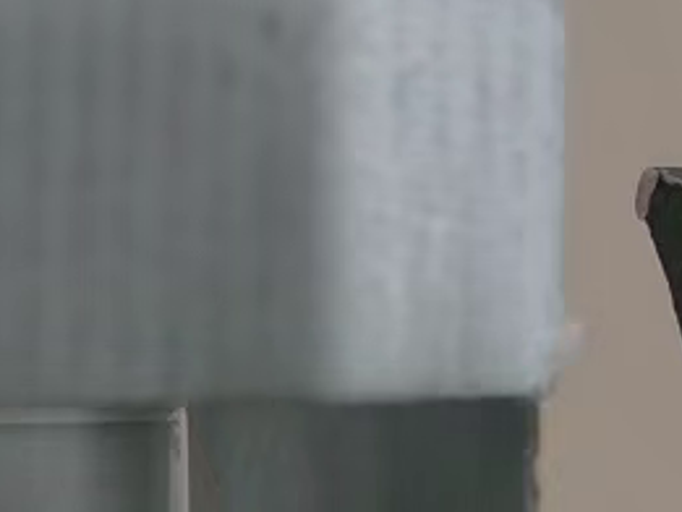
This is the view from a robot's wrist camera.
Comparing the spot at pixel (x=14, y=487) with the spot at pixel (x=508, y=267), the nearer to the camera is the spot at pixel (x=508, y=267).
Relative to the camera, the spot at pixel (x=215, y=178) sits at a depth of 5.2 cm.
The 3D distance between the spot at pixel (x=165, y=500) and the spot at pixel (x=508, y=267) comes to 7.5 cm.
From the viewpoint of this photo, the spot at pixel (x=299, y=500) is 12.6 cm away.
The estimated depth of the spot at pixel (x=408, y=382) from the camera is 5.9 cm.
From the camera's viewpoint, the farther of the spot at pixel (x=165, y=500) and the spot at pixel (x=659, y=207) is the spot at pixel (x=165, y=500).
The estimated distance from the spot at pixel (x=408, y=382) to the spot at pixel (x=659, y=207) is 4.8 cm.
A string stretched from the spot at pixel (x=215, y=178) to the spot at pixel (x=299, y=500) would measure 8.1 cm.
